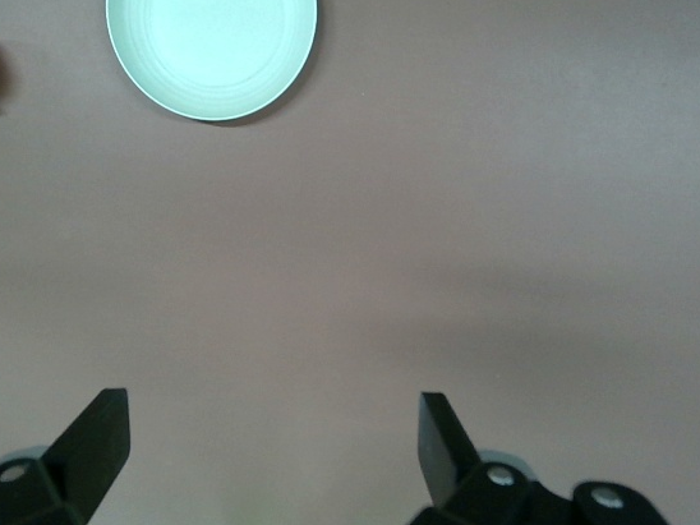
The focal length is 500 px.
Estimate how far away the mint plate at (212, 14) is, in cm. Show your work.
Physical size ≈ 22.9 cm
Edge pixels: (106, 18), (317, 18)
Size in pixels = 317 - 106 = 211 px
Distance = focal length * physical size / size in pixels = 500 * 22.9 / 211 = 54.3 cm
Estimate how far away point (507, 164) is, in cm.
56.7
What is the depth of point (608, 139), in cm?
55.7
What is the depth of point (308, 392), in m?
0.622
